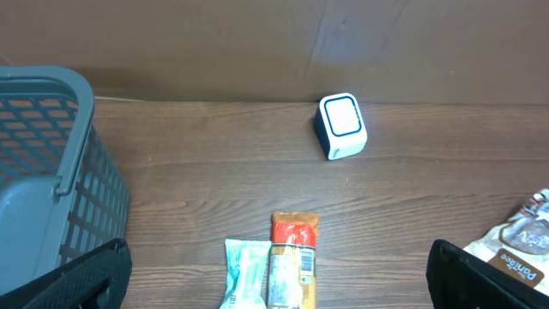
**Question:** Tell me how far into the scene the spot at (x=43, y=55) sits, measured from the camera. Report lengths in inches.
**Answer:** 22.5 inches.

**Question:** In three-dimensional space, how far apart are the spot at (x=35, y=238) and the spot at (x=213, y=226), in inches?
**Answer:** 12.7 inches.

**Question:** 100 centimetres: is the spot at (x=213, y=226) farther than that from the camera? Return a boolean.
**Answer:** False

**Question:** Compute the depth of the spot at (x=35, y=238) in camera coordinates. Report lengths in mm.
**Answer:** 515 millimetres.

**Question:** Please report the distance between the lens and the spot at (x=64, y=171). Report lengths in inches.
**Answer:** 11.9 inches.

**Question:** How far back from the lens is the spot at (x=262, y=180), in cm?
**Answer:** 60.7 centimetres.

